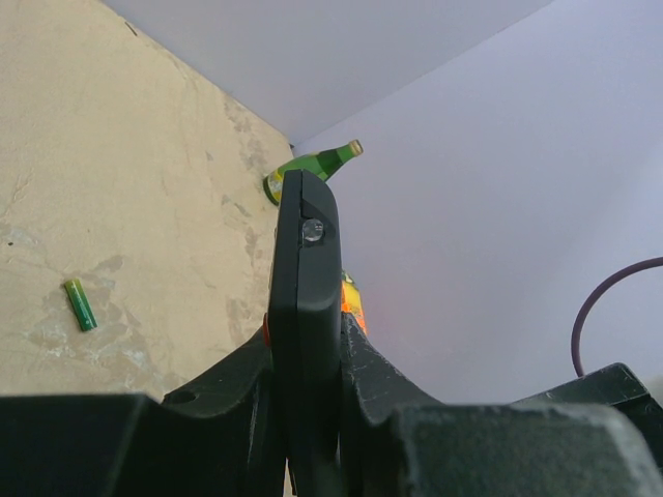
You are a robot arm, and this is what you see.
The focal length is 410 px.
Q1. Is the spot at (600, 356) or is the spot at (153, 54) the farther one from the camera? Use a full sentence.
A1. Of the spot at (600, 356) and the spot at (153, 54), the more distant from the viewpoint is the spot at (600, 356).

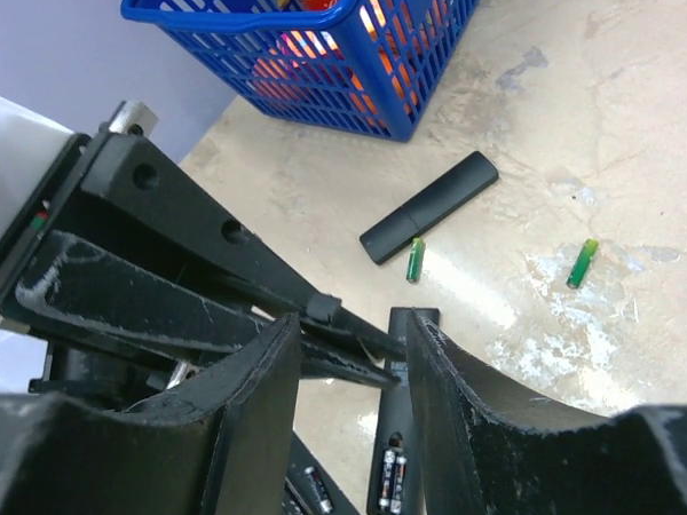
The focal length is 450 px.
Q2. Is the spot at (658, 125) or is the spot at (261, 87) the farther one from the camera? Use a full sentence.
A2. Of the spot at (658, 125) and the spot at (261, 87), the more distant from the viewpoint is the spot at (261, 87).

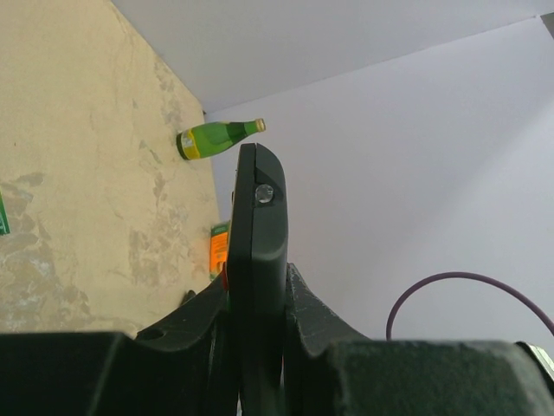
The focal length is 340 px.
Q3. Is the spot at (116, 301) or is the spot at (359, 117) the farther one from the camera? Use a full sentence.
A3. Of the spot at (116, 301) and the spot at (359, 117), the more distant from the viewpoint is the spot at (359, 117).

